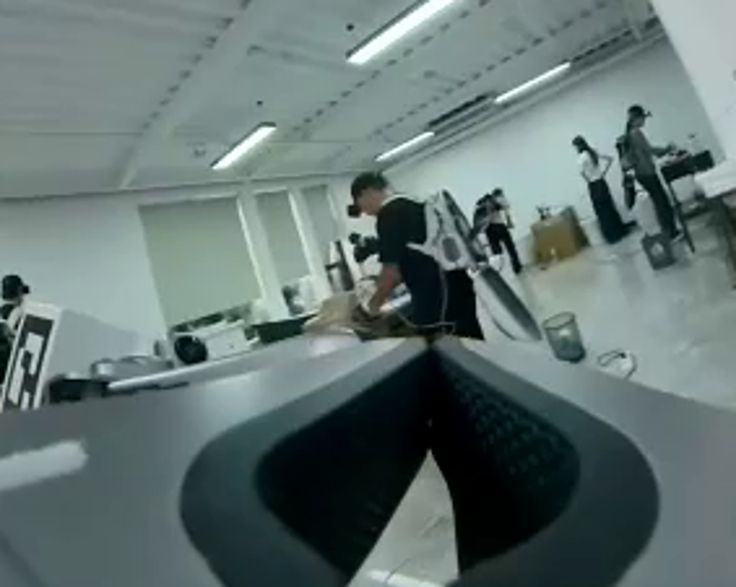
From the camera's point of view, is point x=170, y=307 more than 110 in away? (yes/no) Yes
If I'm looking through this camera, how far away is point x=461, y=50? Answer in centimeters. Approx. 342.9 cm
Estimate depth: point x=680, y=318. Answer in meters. Approx. 2.113 m
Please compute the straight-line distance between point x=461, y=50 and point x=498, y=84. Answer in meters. Approx. 0.932 m
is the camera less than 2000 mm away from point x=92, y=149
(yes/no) No
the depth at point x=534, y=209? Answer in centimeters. Approx. 475.9 cm
